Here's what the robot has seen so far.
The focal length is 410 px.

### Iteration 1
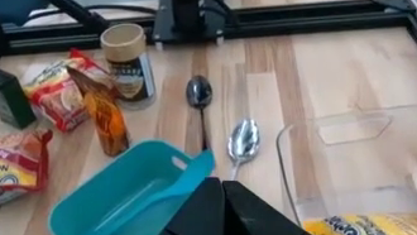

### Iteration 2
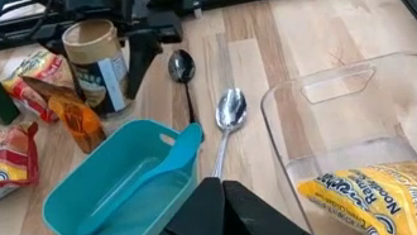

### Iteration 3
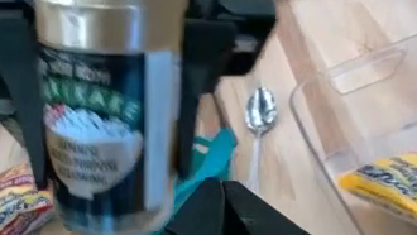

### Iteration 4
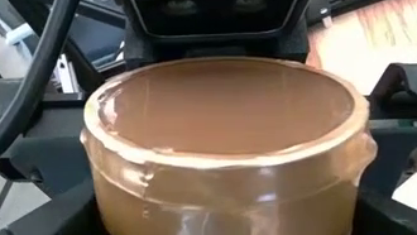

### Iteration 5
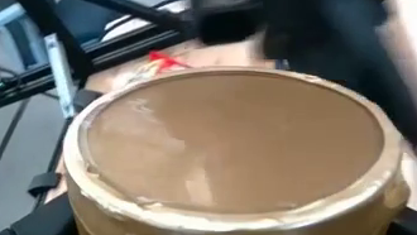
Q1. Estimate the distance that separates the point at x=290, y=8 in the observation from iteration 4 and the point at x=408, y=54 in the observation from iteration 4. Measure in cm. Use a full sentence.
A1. The point at x=408, y=54 in the observation from iteration 4 lies at a distance from the point at x=290, y=8 in the observation from iteration 4 of about 44.4 cm.

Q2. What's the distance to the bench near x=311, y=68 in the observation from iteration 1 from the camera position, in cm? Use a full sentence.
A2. The distance between the camera and the bench near x=311, y=68 in the observation from iteration 1 comes out to 64.6 cm.

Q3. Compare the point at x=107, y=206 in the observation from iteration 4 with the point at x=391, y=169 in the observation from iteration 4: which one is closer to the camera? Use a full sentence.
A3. Between the point at x=107, y=206 in the observation from iteration 4 and the point at x=391, y=169 in the observation from iteration 4, the one more in the foreground is the point at x=107, y=206 in the observation from iteration 4.

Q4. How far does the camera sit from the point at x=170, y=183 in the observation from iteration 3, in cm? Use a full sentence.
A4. Measured from the camera, the point at x=170, y=183 in the observation from iteration 3 is 18.8 cm away.

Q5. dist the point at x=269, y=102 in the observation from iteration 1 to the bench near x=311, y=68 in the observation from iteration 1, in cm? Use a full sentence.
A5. The Euclidean distance from the point at x=269, y=102 in the observation from iteration 1 to the bench near x=311, y=68 in the observation from iteration 1 measures 10.6 cm.

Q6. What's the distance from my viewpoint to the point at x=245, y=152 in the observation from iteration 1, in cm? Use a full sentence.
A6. Looking through the camera, the point at x=245, y=152 in the observation from iteration 1 is about 50.9 cm away.

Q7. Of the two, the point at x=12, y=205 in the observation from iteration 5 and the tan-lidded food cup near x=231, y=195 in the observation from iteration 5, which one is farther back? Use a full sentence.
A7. Of the point at x=12, y=205 in the observation from iteration 5 and the tan-lidded food cup near x=231, y=195 in the observation from iteration 5, the one sitting further away is the point at x=12, y=205 in the observation from iteration 5.

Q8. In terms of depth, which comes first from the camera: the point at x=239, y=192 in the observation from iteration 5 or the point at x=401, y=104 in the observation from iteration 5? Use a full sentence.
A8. Between the point at x=239, y=192 in the observation from iteration 5 and the point at x=401, y=104 in the observation from iteration 5, the one more in the foreground is the point at x=239, y=192 in the observation from iteration 5.

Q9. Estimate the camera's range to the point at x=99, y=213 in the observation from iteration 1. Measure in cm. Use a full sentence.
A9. The distance between the lens and the point at x=99, y=213 in the observation from iteration 1 is 44.8 cm.

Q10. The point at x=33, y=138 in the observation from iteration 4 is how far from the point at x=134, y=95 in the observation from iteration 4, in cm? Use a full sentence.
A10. Taking depth into account, the point at x=134, y=95 in the observation from iteration 4 and the point at x=33, y=138 in the observation from iteration 4 are 4.5 cm apart.

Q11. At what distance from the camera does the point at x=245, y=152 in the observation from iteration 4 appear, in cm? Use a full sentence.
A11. In camera coordinates, the point at x=245, y=152 in the observation from iteration 4 has a depth of 7.1 cm.

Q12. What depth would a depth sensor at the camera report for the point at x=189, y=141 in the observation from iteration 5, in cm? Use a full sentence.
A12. The point at x=189, y=141 in the observation from iteration 5 lies at roughly 8.4 cm from the camera.

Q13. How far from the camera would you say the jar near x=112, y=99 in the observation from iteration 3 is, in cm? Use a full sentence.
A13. From where the picture was taken, the jar near x=112, y=99 in the observation from iteration 3 is about 15.6 cm away.

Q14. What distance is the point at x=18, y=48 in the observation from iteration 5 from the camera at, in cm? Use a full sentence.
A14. The image puts the point at x=18, y=48 in the observation from iteration 5 at a depth of 166.9 cm.

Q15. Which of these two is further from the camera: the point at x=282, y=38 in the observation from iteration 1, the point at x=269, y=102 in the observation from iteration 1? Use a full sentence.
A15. Measured from the camera, the farther of the point at x=282, y=38 in the observation from iteration 1 and the point at x=269, y=102 in the observation from iteration 1 is the point at x=282, y=38 in the observation from iteration 1.

